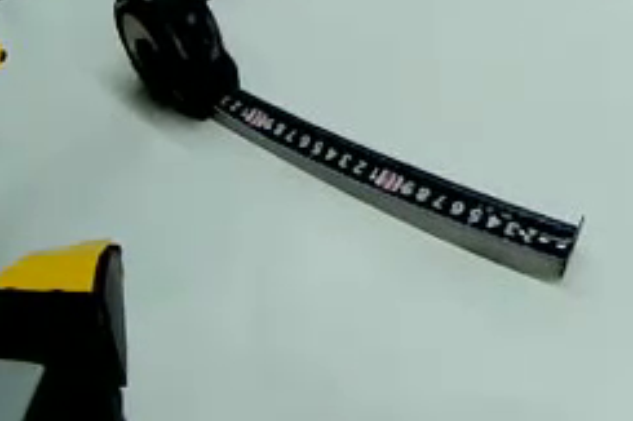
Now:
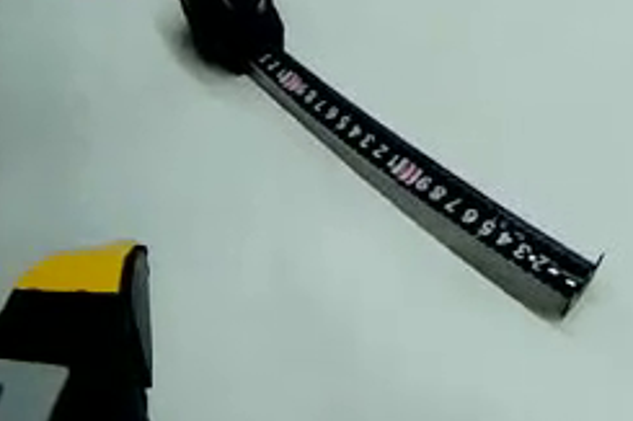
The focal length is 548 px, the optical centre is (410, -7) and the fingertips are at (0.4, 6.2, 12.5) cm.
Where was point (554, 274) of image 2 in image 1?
[545, 242]
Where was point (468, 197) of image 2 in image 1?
[452, 192]
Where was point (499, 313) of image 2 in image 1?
[503, 285]
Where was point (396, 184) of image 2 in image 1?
[382, 193]
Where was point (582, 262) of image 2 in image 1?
[565, 226]
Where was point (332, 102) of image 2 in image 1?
[302, 131]
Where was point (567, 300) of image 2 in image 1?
[562, 261]
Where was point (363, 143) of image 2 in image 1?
[341, 163]
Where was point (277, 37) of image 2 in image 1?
[233, 78]
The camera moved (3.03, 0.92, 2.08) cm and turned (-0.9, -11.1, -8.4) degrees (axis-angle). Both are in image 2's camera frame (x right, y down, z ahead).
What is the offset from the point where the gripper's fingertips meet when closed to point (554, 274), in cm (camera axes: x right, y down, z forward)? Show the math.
Match in image 1: (545, 242)
Lens distortion: too large to triangulate
Depth by eye ≈ 19.7 cm
Right of the camera ≈ 5.9 cm
Down from the camera ≈ 11.5 cm
From the fingertips = (right, down, depth) - fingertips = (5.9, 11.5, 19.7) - (0.4, 6.2, 12.5) = (5.5, 5.3, 7.2) cm
Between the fingers? no
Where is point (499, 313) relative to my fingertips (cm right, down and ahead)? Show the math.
Match in image 1: (503, 285)
Lens distortion: large, but it has little effect on this depth
With the camera's turn undone = (503, 285) rotated by (0.9, 11.1, 8.4) degrees = (570, 306)
Parallax in x = 570 - 499 = 71 px
Pixels from centre = 570 - 410 = 160 px
Depth = (focal length · move right - pixels from centre · move ahead) / parallax = (548 · 3.03 - 160 · 2.08) / 71 = (1660.44 - 332.8) / 71 = 1327.64 / 71 = 18.7 cm
Right of the camera ≈ 3.5 cm
Down from the camera ≈ 12.6 cm
From the fingertips = (right, down, depth) - fingertips = (3.5, 12.6, 18.7) - (0.4, 6.2, 12.5) = (3.1, 6.4, 6.2) cm
Between the fingers? no
